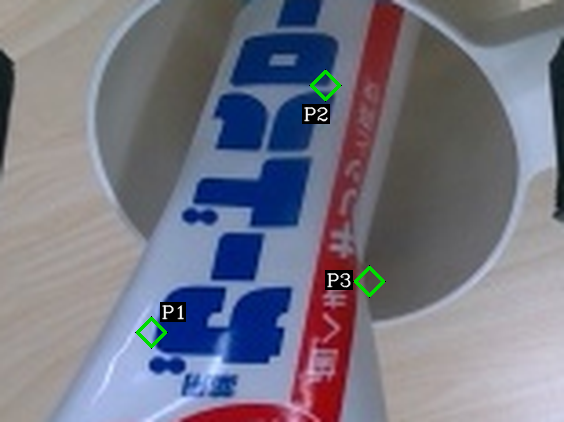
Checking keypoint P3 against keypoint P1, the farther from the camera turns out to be keypoint P3.
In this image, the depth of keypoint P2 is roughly thirteen centimetres.
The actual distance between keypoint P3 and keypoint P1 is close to five centimetres.
